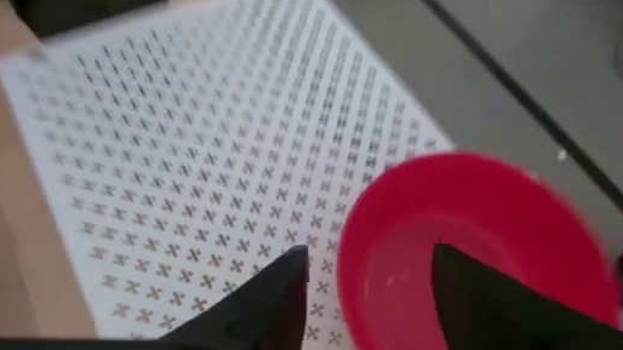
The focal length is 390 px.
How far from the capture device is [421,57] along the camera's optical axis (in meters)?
1.621

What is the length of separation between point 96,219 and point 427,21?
5.853 ft

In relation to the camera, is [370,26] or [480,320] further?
[370,26]

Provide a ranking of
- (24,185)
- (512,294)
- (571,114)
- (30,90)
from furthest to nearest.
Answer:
(571,114), (24,185), (30,90), (512,294)

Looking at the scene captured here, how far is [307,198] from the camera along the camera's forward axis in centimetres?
22.1

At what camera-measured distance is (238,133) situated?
239mm

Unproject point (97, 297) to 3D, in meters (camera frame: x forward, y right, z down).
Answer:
(0.190, -0.103, 0.059)

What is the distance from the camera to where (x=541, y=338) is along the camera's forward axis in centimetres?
5.7

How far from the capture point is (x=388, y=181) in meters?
0.182

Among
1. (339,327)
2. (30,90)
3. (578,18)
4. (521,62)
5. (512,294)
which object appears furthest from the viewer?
(578,18)

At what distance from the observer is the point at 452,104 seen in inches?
59.37

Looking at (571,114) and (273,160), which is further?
(571,114)

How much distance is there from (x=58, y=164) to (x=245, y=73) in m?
0.121

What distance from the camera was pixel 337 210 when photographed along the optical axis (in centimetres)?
21.9

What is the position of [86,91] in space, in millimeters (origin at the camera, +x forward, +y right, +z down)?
(247, -137, -51)

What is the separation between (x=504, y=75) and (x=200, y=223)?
66.15 inches

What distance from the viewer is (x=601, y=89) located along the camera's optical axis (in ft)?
5.205

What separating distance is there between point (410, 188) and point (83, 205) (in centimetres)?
17.2

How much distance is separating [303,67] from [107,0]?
210 millimetres

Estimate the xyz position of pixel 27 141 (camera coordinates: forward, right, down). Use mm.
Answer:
(230, -161, -19)

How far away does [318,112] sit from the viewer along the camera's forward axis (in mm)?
251

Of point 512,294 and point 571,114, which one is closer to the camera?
point 512,294
